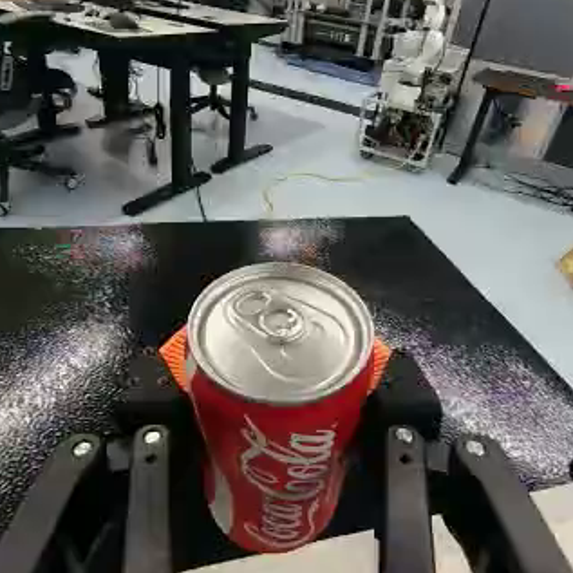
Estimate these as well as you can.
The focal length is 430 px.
What's the red drink can's width? I need it in cm. 5.0 centimeters
The red drink can — depth? I need it in cm. 13.3 centimeters
